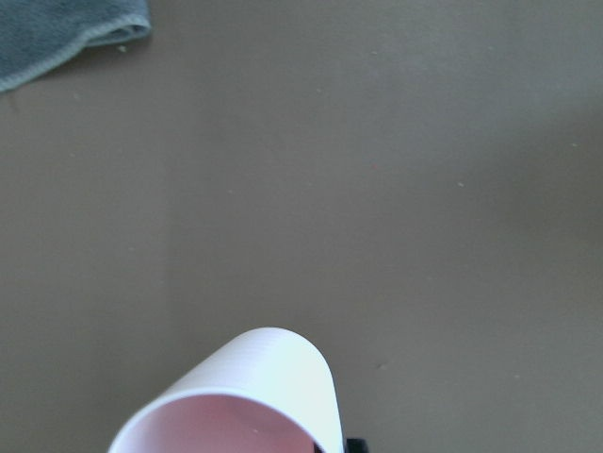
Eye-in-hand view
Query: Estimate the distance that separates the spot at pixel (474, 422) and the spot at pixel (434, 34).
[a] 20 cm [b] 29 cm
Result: [a] 20 cm
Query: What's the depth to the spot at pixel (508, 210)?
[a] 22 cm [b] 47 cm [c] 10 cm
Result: [a] 22 cm
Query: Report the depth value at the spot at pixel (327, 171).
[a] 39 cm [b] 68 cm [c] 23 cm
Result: [c] 23 cm
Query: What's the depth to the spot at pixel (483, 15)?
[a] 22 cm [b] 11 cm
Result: [a] 22 cm
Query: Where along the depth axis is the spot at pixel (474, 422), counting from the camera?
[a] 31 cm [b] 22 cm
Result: [b] 22 cm
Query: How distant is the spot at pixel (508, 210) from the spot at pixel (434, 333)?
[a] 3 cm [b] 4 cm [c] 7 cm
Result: [c] 7 cm
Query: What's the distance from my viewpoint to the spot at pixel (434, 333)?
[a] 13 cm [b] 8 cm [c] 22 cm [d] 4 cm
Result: [c] 22 cm
